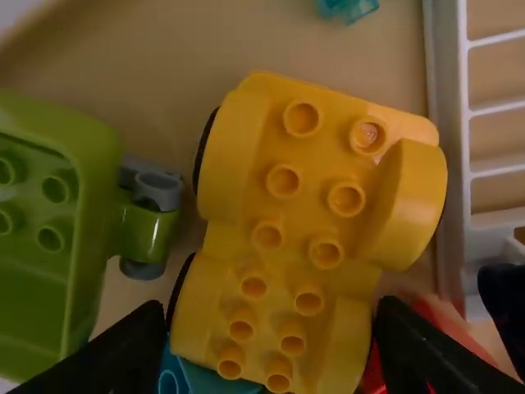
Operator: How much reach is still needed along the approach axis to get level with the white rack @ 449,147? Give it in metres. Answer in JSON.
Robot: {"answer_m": 0.019}
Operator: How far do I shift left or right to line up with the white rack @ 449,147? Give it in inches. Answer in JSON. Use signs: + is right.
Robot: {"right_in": 2.0}
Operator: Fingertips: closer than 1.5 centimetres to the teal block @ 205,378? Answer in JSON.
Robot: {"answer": false}
